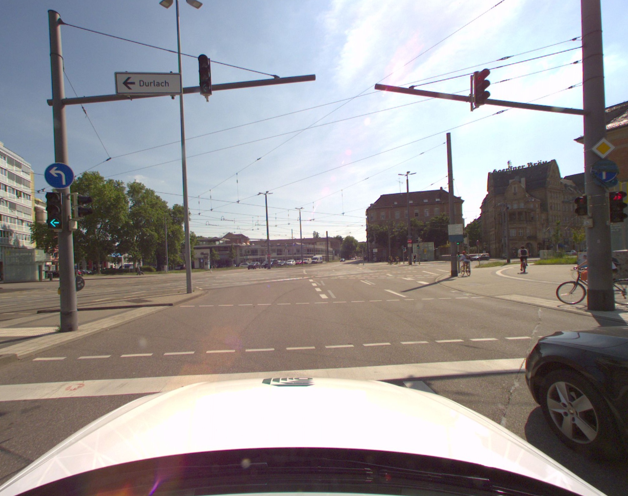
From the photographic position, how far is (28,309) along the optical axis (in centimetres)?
1077

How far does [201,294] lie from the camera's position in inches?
534

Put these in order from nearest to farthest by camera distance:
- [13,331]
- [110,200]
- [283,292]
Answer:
1. [13,331]
2. [283,292]
3. [110,200]

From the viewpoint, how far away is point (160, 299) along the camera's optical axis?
453 inches

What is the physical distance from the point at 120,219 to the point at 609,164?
215 ft

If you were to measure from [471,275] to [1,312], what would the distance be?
25504 mm

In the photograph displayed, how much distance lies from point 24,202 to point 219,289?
65.2 metres

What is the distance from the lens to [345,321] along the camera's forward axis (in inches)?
304

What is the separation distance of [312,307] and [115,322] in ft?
19.0

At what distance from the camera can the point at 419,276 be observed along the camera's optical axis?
79.0 feet

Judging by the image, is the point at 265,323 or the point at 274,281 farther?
the point at 274,281

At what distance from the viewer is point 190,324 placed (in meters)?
7.29

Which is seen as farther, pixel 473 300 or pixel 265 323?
pixel 473 300

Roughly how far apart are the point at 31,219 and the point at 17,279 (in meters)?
34.7

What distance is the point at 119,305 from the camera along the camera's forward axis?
10.4 m

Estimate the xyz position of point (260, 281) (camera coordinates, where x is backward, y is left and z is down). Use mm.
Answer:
(-22982, 4076, 2495)

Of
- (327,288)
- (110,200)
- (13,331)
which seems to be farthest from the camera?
(110,200)

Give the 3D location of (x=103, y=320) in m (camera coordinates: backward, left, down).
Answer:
(-7.86, 5.76, 1.96)

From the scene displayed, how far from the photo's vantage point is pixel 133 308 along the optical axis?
10025 mm

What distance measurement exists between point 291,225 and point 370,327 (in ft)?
92.6

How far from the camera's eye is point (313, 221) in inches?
1270

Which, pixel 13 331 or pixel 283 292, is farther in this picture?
pixel 283 292

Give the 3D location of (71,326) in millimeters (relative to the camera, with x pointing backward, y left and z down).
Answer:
(-6536, 5592, 1777)
